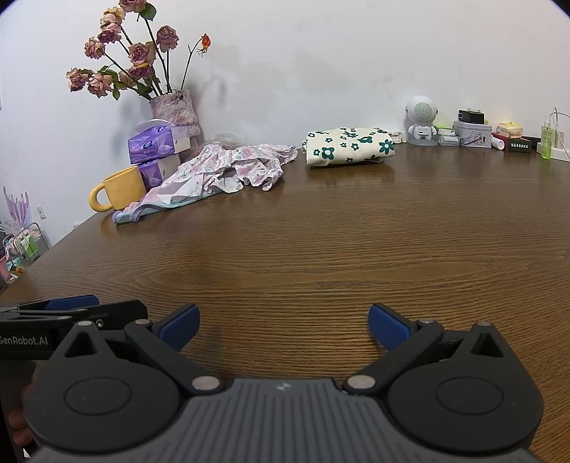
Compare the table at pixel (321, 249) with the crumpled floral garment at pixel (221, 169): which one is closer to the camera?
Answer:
table
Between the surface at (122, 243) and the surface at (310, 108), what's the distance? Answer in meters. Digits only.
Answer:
0.580
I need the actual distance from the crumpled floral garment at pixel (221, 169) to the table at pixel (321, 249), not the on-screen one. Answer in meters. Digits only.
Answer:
0.295
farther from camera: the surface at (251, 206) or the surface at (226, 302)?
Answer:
surface at (251, 206)
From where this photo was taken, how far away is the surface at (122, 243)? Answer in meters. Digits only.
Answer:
0.351
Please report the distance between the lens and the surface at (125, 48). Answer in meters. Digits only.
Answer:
0.571
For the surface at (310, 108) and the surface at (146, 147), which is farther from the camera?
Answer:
surface at (310, 108)
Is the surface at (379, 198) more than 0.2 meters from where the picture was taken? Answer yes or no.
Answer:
yes
